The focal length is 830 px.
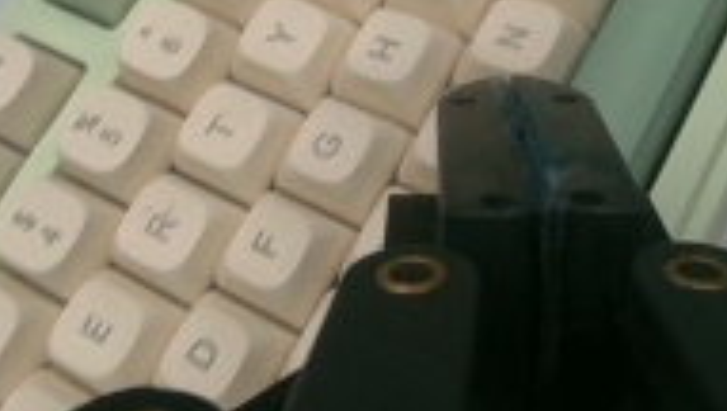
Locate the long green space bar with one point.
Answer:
(660, 5)

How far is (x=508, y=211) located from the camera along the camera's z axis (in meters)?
0.090

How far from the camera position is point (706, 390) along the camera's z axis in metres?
0.062

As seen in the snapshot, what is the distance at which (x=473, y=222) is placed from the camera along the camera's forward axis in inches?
3.52

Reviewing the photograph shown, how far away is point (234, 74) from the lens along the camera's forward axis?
7.21 inches
